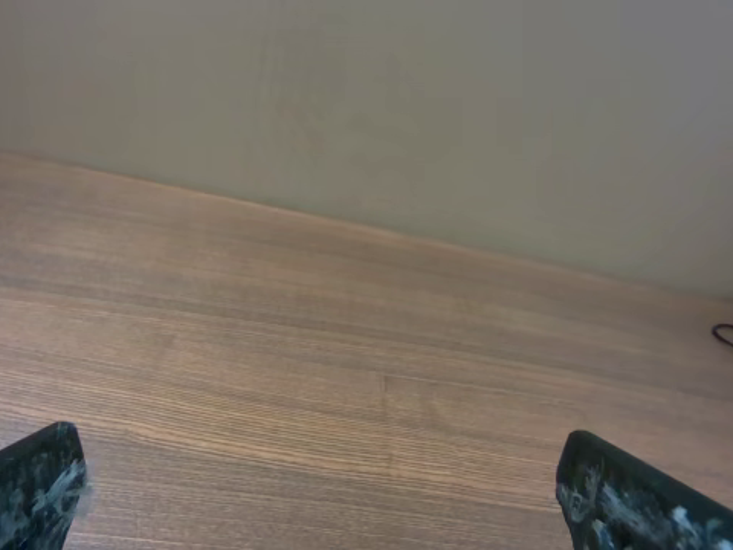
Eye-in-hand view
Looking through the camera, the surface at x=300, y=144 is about 59.3 centimeters away.
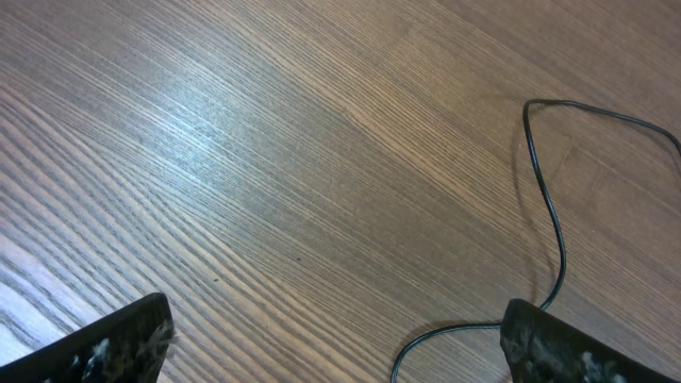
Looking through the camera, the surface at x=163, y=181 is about 22.8 centimeters away.
